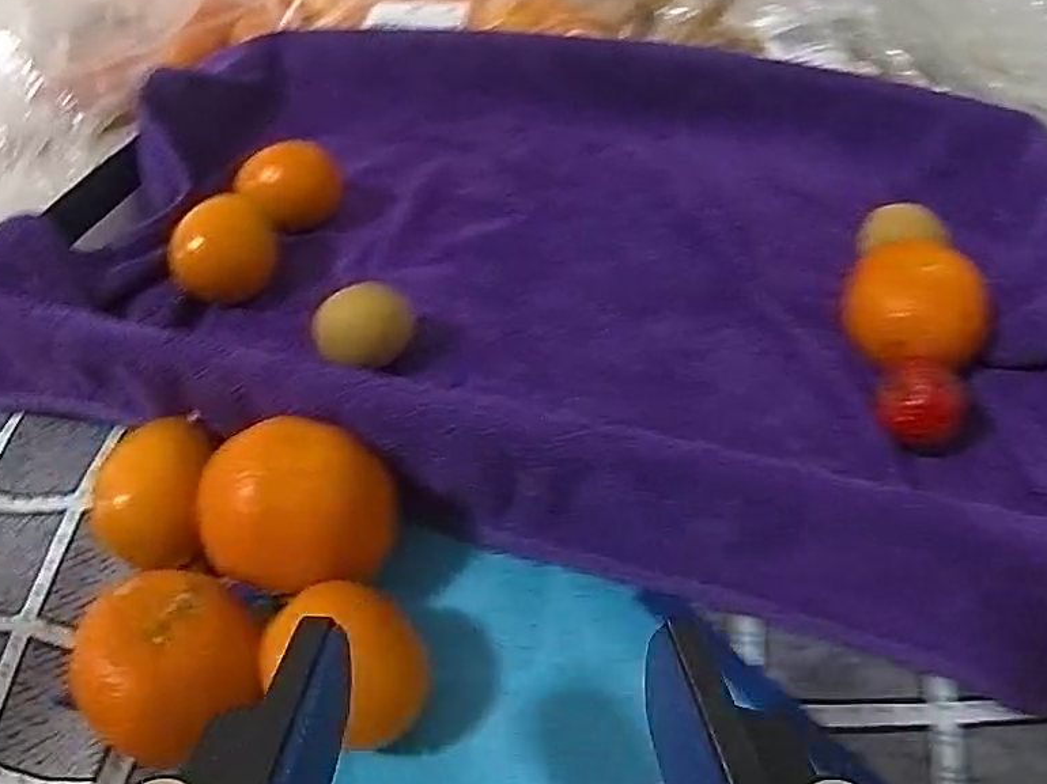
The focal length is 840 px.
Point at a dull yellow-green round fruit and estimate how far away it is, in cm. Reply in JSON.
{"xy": [363, 328], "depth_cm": 21.1}
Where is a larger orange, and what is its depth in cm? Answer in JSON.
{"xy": [295, 506], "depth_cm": 15.8}
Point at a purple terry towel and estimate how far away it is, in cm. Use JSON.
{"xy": [628, 389], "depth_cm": 21.1}
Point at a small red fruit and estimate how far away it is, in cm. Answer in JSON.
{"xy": [923, 401], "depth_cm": 17.8}
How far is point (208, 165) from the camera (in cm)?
29.2
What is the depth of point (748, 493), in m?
0.151
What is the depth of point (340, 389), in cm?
17.3
